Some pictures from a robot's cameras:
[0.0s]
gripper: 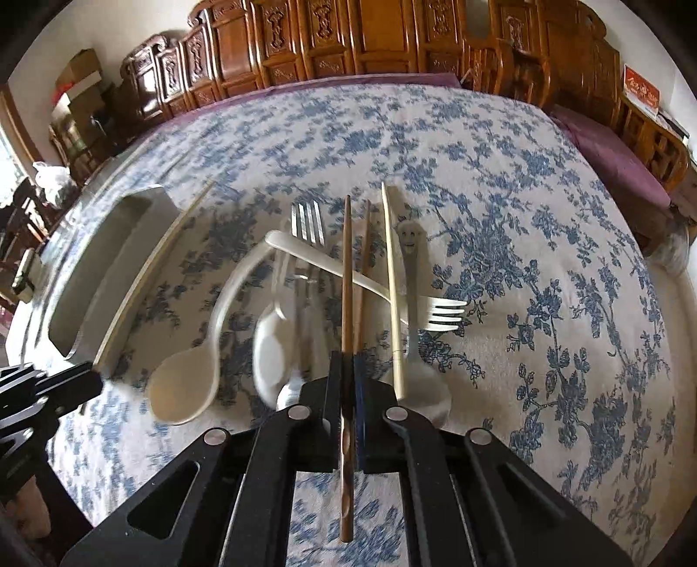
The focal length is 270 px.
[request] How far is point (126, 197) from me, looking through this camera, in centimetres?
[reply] Point (126, 197) sits 24.3 centimeters from the camera.
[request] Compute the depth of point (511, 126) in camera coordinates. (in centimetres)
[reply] Seen from the camera, point (511, 126) lies at a depth of 30.4 centimeters.
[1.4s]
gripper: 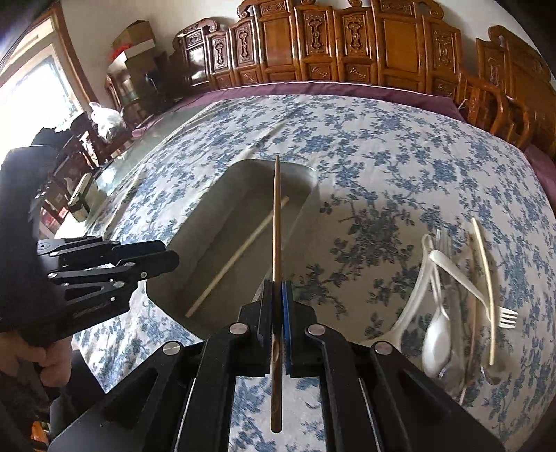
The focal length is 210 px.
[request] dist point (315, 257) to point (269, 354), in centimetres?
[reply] A string stretched from point (315, 257) to point (269, 354) would measure 16.6 centimeters.
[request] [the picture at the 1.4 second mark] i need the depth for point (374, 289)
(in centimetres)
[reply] The distance between the lens and point (374, 289) is 19.4 centimeters.
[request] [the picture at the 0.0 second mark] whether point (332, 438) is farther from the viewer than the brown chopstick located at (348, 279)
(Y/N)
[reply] N
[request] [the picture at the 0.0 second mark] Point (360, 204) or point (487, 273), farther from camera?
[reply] Given point (360, 204) and point (487, 273), the farther one from the lens is point (360, 204).
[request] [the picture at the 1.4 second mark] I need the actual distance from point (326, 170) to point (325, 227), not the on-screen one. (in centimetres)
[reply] A string stretched from point (326, 170) to point (325, 227) would measure 10.9 centimeters.
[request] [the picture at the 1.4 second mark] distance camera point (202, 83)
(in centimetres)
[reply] Point (202, 83) sits 130.5 centimeters from the camera.
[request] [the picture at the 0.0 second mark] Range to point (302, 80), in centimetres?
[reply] Point (302, 80) is at a depth of 92.3 centimeters.
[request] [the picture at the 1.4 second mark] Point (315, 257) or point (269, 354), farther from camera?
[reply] Checking point (315, 257) against point (269, 354), the farther from the camera turns out to be point (315, 257).
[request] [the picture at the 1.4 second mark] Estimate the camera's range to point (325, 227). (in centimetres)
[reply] Point (325, 227) has a depth from the camera of 25.0 centimeters.
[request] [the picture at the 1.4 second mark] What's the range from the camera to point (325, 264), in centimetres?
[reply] Relative to the camera, point (325, 264) sits at a depth of 22.2 centimeters.
